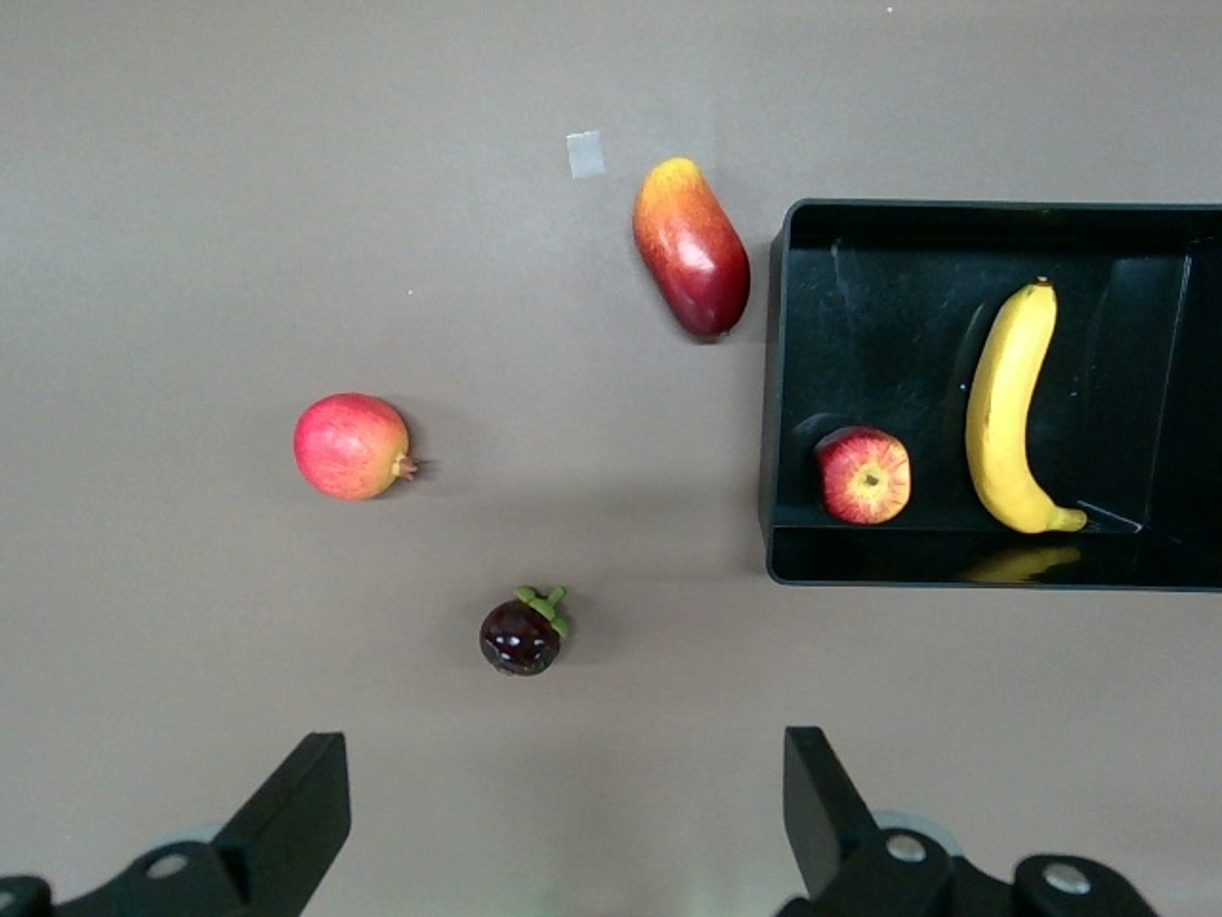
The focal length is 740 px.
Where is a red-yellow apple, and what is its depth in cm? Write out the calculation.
Position in the image: (863, 459)
Edge pixels: (862, 426), (862, 522)
Size in pixels = 522 - 426 = 96 px
Physical size ≈ 6.6 cm
Depth = focal length · physical size / size in pixels = 740 · 6.6 / 96 = 50.9 cm
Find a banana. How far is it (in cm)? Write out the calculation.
Position in the image: (1012, 495)
Edge pixels: (1002, 308), (1032, 531)
Size in pixels = √((1032 - 1002)² + (531 - 308)²) = 225 px
Physical size ≈ 16.5 cm
Depth = focal length · physical size / size in pixels = 740 · 16.5 / 225 = 54.3 cm
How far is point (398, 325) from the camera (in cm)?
55.0
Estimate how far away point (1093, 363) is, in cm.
54.7
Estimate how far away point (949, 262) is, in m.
0.53
